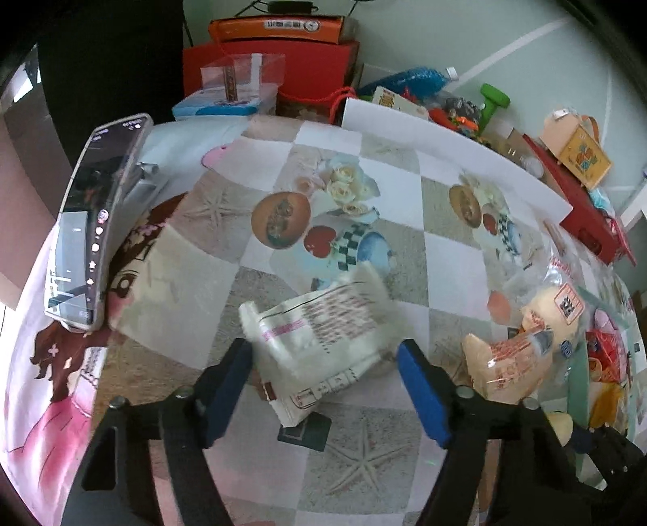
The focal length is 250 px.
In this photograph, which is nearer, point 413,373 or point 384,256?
point 413,373

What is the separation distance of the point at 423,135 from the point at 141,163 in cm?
30.6

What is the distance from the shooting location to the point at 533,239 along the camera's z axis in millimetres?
209

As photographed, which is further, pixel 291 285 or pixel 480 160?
pixel 480 160

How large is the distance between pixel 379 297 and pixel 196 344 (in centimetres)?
10.1

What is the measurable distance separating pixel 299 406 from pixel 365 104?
11.83 inches

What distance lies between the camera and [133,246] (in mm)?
142

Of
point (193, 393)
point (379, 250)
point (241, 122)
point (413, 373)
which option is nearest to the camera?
point (193, 393)

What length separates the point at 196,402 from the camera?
0.066 m

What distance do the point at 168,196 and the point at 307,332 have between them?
6.44 inches

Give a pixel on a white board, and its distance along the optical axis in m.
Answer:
[445,154], 0.255 m

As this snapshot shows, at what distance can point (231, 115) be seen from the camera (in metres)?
0.258

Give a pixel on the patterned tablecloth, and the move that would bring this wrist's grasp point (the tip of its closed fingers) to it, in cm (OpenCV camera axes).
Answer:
(283, 170), offset (-3.1, -12.3, 5.8)

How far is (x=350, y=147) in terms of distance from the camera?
212 millimetres

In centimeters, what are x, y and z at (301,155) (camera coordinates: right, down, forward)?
(-1.8, -10.7, 19.9)

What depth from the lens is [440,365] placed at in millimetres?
135

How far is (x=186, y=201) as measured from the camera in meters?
0.135

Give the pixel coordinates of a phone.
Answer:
(93, 219)

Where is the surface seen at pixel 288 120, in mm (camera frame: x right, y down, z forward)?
(-36, -166, 221)

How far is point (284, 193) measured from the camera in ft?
0.585
